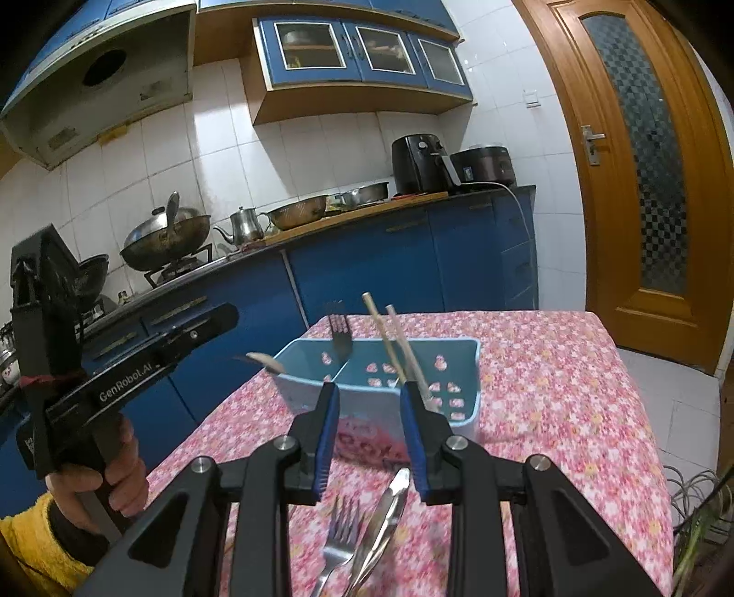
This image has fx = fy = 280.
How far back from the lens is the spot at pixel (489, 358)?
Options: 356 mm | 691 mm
356 mm
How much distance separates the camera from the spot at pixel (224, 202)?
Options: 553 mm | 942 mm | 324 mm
942 mm
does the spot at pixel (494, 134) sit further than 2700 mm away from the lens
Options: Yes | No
No
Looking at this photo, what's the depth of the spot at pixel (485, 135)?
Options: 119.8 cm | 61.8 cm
119.8 cm
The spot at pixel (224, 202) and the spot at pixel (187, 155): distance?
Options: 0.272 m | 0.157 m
0.272 m
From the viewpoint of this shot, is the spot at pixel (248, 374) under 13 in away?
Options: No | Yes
No
